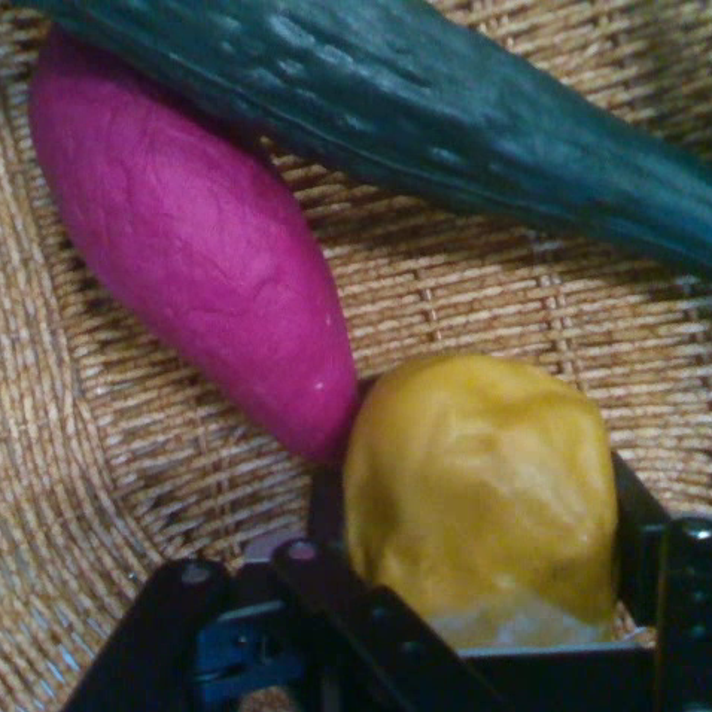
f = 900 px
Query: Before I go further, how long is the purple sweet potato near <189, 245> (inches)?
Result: 3.4 inches
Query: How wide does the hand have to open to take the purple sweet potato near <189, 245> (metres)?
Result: 0.039 metres
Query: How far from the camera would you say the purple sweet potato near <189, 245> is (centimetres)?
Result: 16.9 centimetres
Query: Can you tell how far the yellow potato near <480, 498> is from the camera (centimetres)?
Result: 15.5 centimetres
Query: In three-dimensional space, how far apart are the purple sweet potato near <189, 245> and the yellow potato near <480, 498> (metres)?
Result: 0.070 metres
